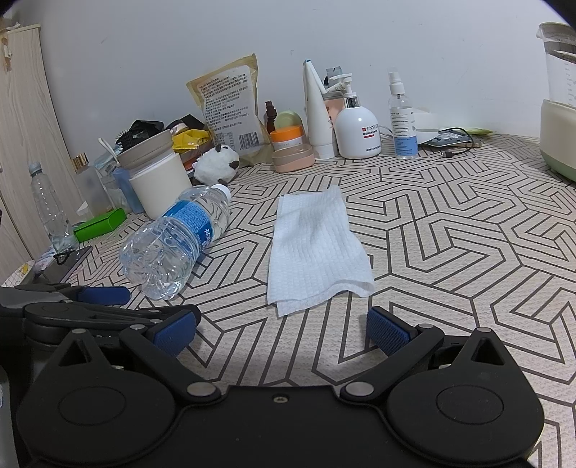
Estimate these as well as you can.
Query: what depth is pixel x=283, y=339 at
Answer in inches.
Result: 6.4 in
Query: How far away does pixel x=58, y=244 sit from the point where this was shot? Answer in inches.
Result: 17.2 in
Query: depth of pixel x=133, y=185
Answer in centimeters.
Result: 37.6 cm
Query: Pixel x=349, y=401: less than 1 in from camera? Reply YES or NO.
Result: NO
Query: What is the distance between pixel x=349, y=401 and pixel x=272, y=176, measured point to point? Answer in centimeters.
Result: 41.8 cm
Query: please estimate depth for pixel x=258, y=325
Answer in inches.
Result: 7.0 in
